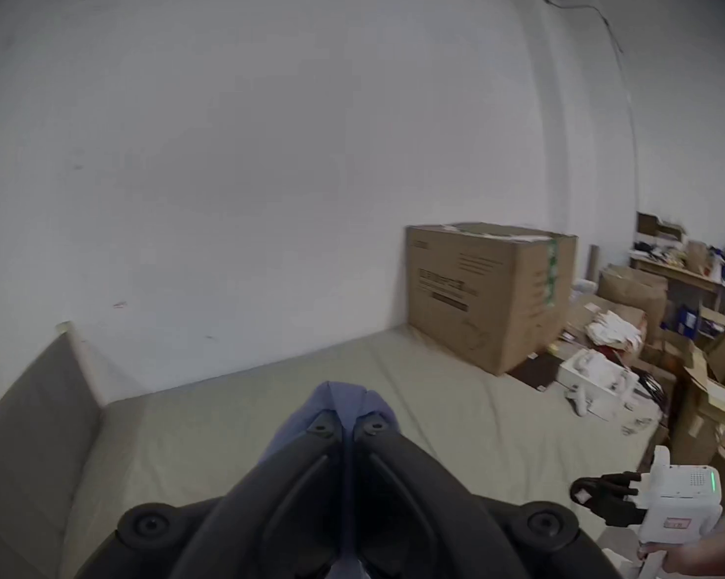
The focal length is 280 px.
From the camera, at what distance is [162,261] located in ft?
2.727

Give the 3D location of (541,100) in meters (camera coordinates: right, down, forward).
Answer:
(1.452, -1.511, 1.615)

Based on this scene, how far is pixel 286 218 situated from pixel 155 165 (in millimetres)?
541

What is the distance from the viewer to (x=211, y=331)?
977mm

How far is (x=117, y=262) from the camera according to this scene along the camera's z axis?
743 mm

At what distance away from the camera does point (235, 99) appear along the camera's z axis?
80.4 centimetres

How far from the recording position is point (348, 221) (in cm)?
114.7

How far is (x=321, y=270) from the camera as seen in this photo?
1.144 m

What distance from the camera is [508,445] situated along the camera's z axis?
0.618 meters

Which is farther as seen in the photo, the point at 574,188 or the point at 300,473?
the point at 574,188

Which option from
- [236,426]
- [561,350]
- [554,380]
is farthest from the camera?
[561,350]

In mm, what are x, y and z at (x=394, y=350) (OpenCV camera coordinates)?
(138, 260, 1164)

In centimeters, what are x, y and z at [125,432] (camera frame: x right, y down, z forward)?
(-81.1, 49.3, 64.7)

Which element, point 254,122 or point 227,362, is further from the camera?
point 227,362

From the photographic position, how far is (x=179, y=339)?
3.013ft

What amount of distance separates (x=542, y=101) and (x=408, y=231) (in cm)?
177.8

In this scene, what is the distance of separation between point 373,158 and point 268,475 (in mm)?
1232

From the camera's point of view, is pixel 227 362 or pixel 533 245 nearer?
pixel 533 245

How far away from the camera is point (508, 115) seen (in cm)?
146.2

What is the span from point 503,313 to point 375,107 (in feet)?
3.243

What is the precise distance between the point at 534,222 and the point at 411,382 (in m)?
1.667

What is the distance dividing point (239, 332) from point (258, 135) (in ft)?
2.517

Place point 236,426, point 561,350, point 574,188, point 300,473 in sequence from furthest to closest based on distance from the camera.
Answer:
point 574,188 → point 561,350 → point 236,426 → point 300,473
